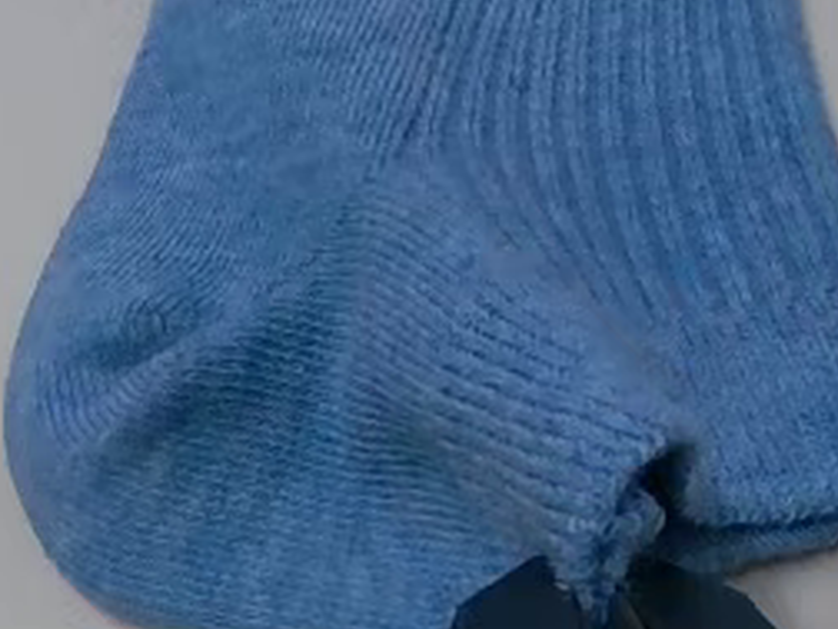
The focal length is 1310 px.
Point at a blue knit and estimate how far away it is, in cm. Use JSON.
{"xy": [463, 264], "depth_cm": 11.4}
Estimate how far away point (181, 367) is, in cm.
12.0
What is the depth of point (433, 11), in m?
0.140
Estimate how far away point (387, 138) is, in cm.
13.2
